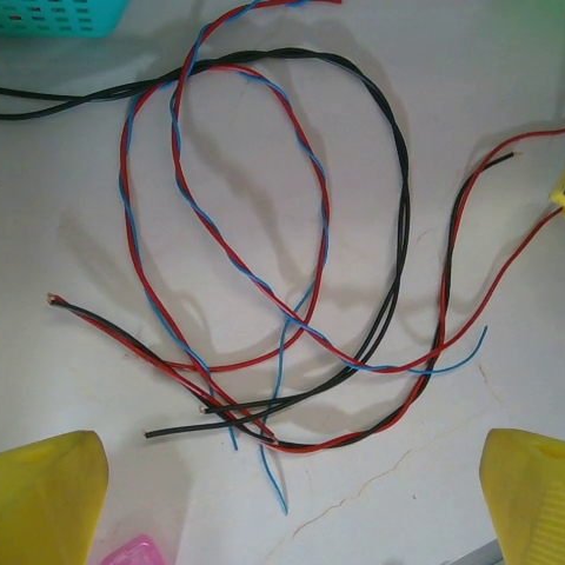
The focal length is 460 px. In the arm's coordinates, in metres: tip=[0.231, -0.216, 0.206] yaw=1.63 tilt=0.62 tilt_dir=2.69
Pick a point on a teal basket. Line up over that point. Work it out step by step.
Teal basket: pixel (53, 18)
Spot straight below the gripper: (188, 367)
Offset right in the image ≈ -0.071 m
Offset up in the image ≈ 0.177 m
Image right, in the arm's axes = (cos(yaw), sin(yaw)) = (cos(1.63), sin(1.63)) = (-0.059, 0.998)
Image up, in the arm's axes = (-sin(yaw), cos(yaw)) = (-0.998, -0.059)
Move = offset right × image right + offset up × image up = -0.071 × (-0.059, 0.998) + 0.177 × (-0.998, -0.059) = (-0.172, -0.081) m
New position = tip + move = (0.231, -0.216) + (-0.172, -0.081) = (0.059, -0.297) m
Distance to move = √((-0.172)² + (-0.081)²) = 0.190 m
Lined up before moving (within 0.02 m)? 0.190 ≥ 0.02, so no
